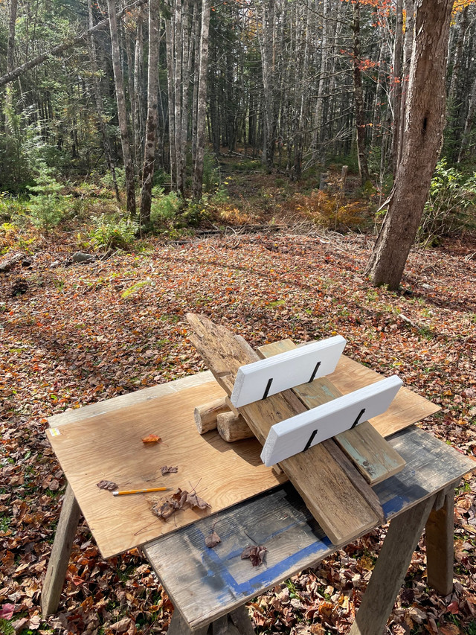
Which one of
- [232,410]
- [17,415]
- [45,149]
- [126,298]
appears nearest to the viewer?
[232,410]

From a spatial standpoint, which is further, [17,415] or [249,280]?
[249,280]

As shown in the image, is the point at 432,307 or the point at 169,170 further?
the point at 169,170

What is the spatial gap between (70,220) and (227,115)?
82.4 ft

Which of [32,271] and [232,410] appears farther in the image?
[32,271]

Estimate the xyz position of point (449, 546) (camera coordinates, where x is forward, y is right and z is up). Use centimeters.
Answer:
(259, 147, -159)

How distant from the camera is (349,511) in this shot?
5.20 feet

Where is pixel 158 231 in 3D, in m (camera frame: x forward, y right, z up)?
(11.76, -2.50, 2.72)

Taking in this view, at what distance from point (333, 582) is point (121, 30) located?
90.9ft

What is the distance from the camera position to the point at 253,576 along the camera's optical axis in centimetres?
144

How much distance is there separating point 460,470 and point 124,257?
29.1 feet

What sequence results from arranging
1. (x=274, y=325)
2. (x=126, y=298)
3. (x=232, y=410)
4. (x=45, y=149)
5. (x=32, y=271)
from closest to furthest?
(x=232, y=410) → (x=274, y=325) → (x=126, y=298) → (x=32, y=271) → (x=45, y=149)

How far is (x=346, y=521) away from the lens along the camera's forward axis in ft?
5.08

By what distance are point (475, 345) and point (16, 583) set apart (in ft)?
20.0

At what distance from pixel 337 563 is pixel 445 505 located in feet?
3.50

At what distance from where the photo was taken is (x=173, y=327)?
19.9ft

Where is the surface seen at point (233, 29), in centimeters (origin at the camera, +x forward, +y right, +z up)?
(2712, -30, 2095)

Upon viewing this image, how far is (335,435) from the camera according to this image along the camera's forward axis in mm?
1838

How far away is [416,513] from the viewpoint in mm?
2197

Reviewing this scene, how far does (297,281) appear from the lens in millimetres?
7523

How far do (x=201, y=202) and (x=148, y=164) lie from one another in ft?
9.48

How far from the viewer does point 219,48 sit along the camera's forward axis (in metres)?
27.5

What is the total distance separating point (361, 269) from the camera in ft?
27.2
